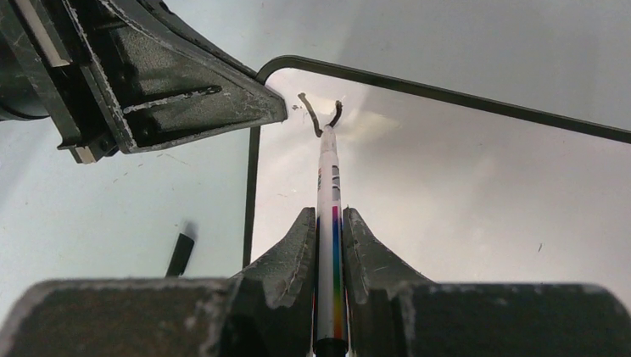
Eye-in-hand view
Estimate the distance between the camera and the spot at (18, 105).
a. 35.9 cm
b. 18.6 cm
b.
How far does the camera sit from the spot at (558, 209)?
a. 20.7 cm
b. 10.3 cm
a.
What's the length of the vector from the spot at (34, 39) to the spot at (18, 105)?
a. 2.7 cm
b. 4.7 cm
b.
